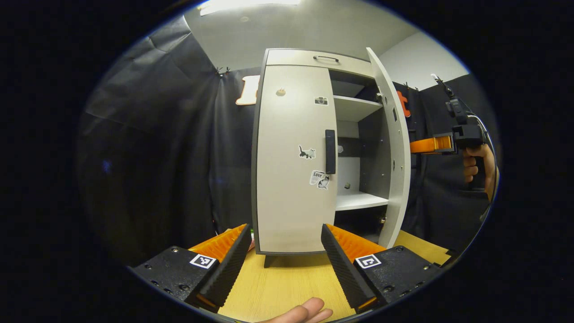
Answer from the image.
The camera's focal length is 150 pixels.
1. How far away from the viewer does point (327, 213) sit (cm)?
41.2 centimetres
2. Compare point (198, 72) with point (381, 94): which one is closer to the camera?
Point (381, 94)
3. Which is farther away in this picture, point (230, 181) or point (196, 151)?
Point (230, 181)
4. Is point (261, 251) further back in the scene than point (183, 120)?
No
